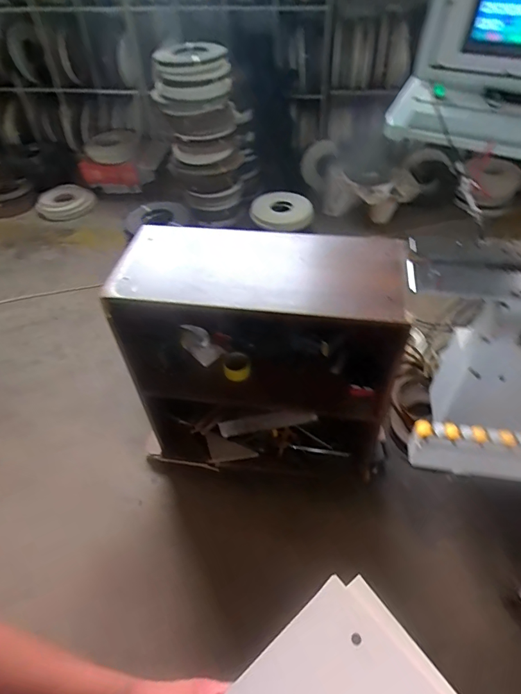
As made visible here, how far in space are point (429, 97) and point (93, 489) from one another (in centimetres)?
182.3

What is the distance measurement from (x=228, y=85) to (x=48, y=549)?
244.9 cm

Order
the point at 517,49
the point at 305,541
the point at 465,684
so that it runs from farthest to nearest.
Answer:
the point at 305,541, the point at 465,684, the point at 517,49

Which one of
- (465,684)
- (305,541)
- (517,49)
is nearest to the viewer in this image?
(517,49)

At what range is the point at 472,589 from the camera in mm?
1444

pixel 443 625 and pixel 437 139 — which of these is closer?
pixel 437 139

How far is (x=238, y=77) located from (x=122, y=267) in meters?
1.770

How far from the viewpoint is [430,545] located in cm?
153.5

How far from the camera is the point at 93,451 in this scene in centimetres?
185.0

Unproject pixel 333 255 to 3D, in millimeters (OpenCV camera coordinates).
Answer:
(223, -280, 1291)

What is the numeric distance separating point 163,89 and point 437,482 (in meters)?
2.384

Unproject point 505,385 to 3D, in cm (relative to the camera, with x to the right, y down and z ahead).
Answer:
(73.9, 11.7, 127.3)

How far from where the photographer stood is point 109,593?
5.396ft

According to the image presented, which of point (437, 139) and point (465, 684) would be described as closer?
point (437, 139)

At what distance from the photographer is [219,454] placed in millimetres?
1711

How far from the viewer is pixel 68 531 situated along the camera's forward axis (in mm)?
1678

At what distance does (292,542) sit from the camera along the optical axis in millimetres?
1725

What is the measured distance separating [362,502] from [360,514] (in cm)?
4.8

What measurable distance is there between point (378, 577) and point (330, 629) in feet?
4.024

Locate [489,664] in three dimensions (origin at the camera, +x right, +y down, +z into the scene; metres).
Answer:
(0.731, 1.011, 1.345)

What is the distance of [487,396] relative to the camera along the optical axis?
131.4 cm

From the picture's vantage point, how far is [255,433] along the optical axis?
169.6 centimetres
